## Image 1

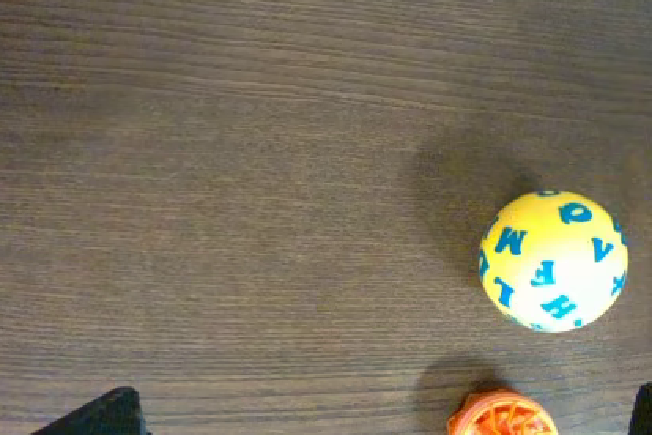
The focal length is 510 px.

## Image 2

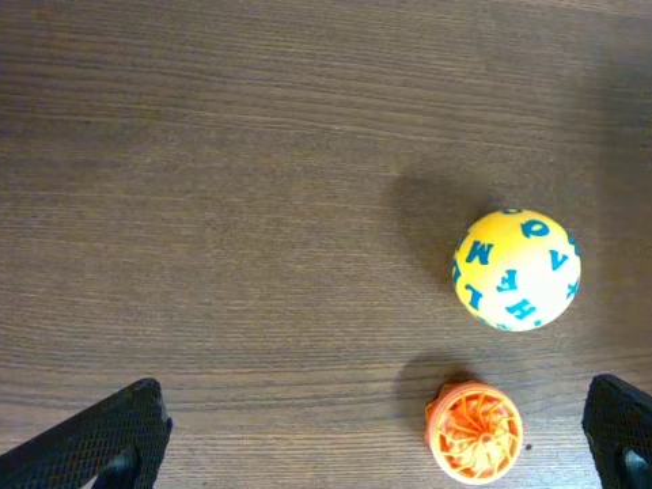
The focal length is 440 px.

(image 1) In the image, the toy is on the right.
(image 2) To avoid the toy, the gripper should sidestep left.
